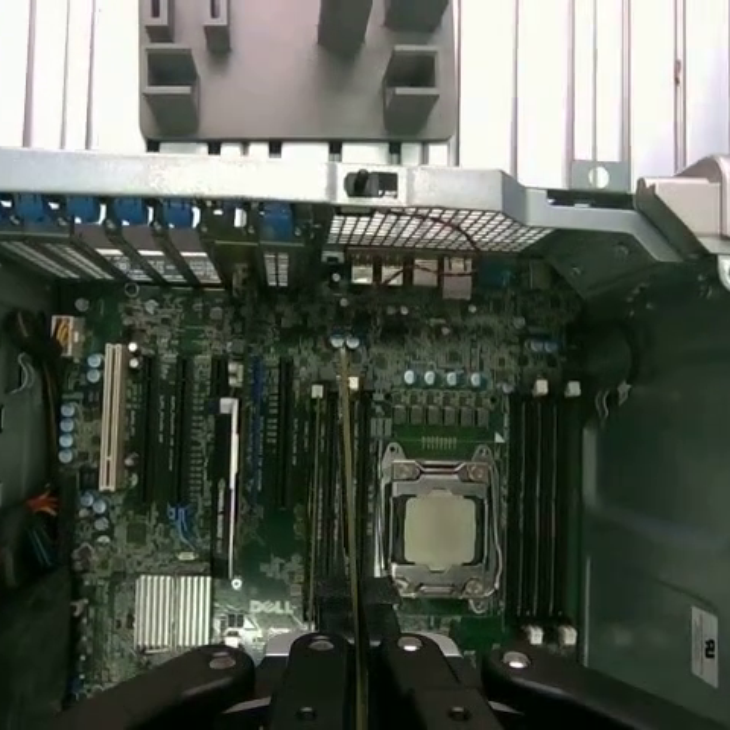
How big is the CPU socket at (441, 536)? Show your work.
True span ≈ 8.3 cm
Edges: (441, 461), (441, 598)
Span in the image = 598 − 461 = 137 px
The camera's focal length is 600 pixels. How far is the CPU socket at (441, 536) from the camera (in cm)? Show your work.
Depth = focal length × true span / span in the image = 600 × 8.3 / 137 = 36.4 cm
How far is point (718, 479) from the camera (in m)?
0.252
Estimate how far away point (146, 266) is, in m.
0.321
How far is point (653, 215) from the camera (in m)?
0.242
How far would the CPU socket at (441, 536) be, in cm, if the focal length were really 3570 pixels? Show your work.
Depth = focal length × true span / span in the image = 3570 × 8.3 / 137 = 216.3 cm
